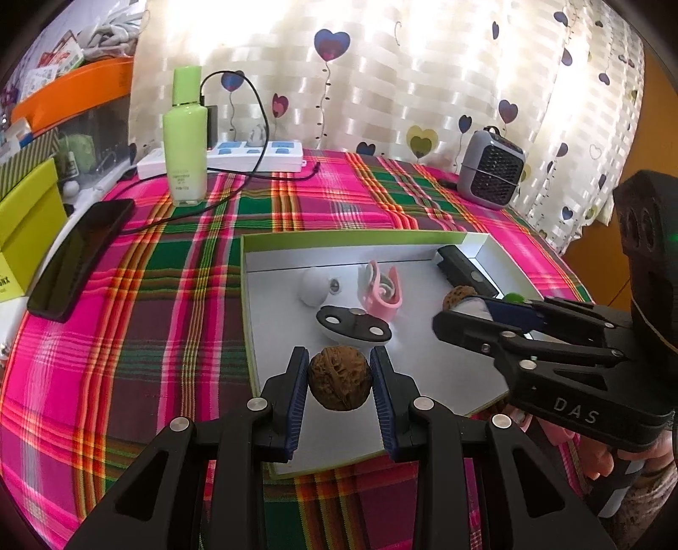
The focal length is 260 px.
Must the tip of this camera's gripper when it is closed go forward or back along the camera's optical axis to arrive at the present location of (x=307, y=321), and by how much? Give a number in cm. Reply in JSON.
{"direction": "forward", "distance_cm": 4.0}

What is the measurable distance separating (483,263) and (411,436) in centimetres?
24.1

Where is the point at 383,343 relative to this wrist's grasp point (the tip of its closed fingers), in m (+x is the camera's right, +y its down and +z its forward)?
(0.025, -0.004, 0.014)

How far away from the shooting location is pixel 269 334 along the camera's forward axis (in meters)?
0.16

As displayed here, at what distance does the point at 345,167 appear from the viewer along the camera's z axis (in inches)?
15.08

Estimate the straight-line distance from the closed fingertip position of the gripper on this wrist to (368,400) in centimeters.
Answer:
3.6

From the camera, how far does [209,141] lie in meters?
0.29

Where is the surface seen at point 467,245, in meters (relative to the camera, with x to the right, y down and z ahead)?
(0.131, -0.044, 0.242)

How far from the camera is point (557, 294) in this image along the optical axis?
264 millimetres

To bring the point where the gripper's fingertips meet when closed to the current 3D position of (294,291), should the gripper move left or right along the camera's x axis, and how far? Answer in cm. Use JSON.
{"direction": "left", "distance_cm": 3.1}

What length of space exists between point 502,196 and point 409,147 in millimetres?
234

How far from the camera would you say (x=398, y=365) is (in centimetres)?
16.0

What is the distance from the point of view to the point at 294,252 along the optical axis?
0.19 meters

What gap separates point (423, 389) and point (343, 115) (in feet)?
1.55

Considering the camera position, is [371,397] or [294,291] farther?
[294,291]

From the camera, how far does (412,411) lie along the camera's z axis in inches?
2.85

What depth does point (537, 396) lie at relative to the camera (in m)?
0.07

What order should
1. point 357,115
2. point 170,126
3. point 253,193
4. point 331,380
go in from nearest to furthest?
point 331,380, point 170,126, point 253,193, point 357,115

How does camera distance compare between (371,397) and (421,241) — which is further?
(421,241)

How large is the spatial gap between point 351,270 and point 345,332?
0.264ft

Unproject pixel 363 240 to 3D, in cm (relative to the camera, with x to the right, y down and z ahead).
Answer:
(1.9, -3.7, 20.0)

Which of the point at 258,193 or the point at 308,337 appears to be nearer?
the point at 308,337

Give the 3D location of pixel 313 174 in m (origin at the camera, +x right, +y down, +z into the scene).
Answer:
(-0.036, -0.158, 0.340)

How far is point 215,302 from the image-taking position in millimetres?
167

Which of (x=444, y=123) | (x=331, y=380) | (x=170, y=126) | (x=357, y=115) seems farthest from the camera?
(x=444, y=123)

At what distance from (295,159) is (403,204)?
0.16 meters

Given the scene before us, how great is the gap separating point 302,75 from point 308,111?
2.88 inches
